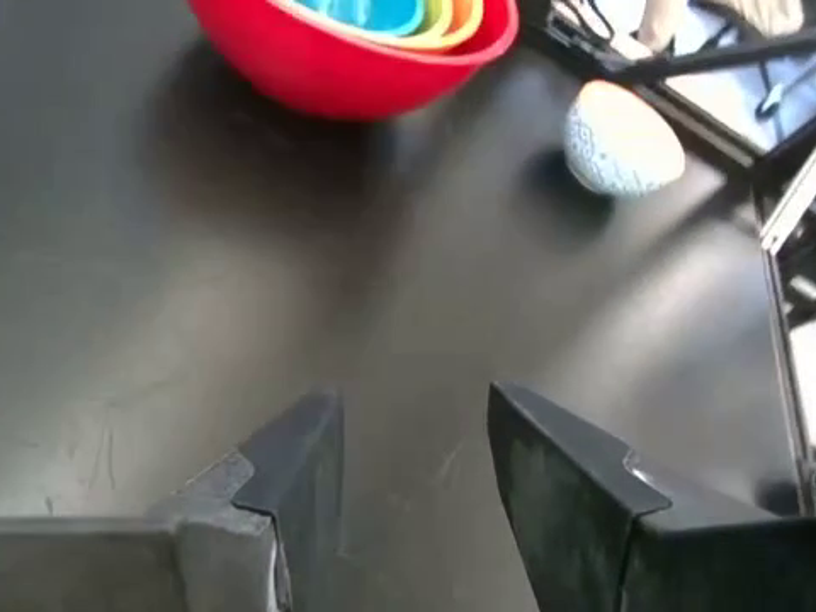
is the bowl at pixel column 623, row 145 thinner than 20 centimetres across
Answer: yep
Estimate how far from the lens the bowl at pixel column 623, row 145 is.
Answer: roughly 19.1 inches
